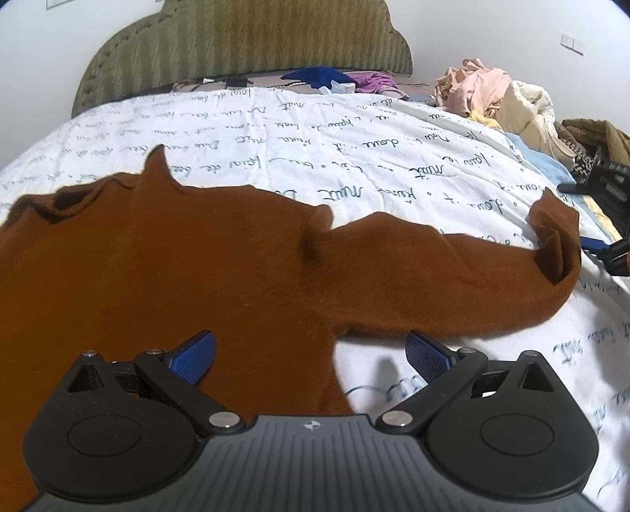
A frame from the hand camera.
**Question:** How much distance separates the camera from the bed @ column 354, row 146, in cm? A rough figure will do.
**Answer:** Around 36 centimetres.

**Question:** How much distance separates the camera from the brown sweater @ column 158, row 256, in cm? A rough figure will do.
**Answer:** Around 19 centimetres.

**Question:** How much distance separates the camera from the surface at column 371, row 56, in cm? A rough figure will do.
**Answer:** Around 144 centimetres.

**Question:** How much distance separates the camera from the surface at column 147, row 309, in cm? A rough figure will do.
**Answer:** Around 16 centimetres.

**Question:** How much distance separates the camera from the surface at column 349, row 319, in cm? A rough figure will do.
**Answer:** Around 16 centimetres.

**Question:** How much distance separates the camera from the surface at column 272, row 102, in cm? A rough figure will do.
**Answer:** Around 46 centimetres.

